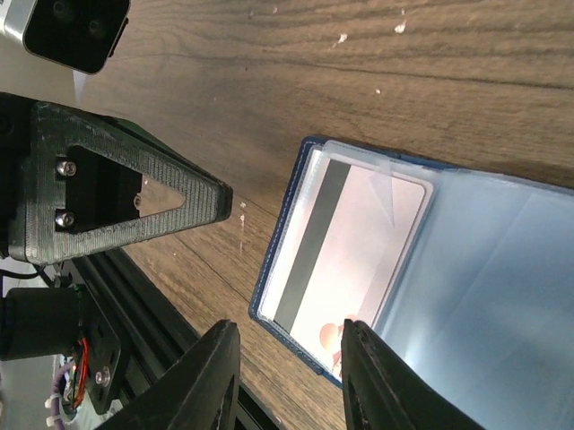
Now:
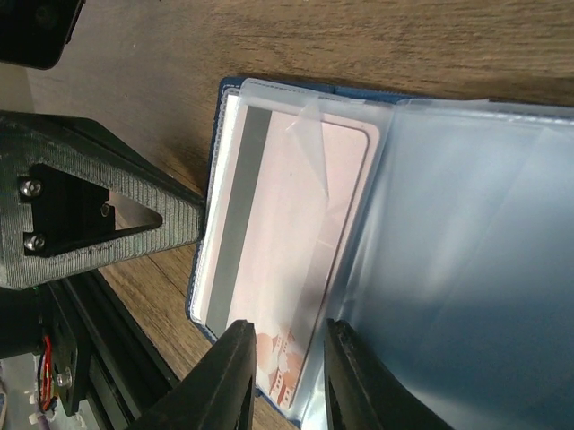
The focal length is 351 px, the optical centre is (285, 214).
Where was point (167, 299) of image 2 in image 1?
[228, 304]
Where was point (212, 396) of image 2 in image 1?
on the gripper
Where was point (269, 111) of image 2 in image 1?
[348, 165]
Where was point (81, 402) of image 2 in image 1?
[113, 401]
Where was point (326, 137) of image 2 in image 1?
[394, 187]
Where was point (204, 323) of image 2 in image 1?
[272, 321]
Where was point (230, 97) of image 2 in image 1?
[314, 151]
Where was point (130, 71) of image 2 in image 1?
[208, 117]
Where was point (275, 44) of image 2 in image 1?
[351, 118]
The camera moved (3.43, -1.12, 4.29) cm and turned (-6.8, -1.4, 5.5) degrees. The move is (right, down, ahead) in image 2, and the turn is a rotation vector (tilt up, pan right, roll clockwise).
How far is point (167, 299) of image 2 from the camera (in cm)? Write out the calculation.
Same point in image 1: (228, 304)
Lens distortion: small
Corrected for the turn = (228, 304) rotated by (6.8, 1.4, -5.5) degrees = (245, 265)
Parallax in x = 245 - 167 = 78 px
Pixels from centre = 245 - 285 = -40 px
Depth = (focal length * move right - pixels from centre * move ahead) / parallax = (351 * 3.43 - (-40) * 4.29) / 78 = (1203.93 - (-171.6)) / 78 = 1375.53 / 78 = 17.6 cm
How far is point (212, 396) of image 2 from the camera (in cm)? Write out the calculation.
Same point in image 1: it moves with the camera, so can't triangulate
Estimated depth ≈ 5.7 cm
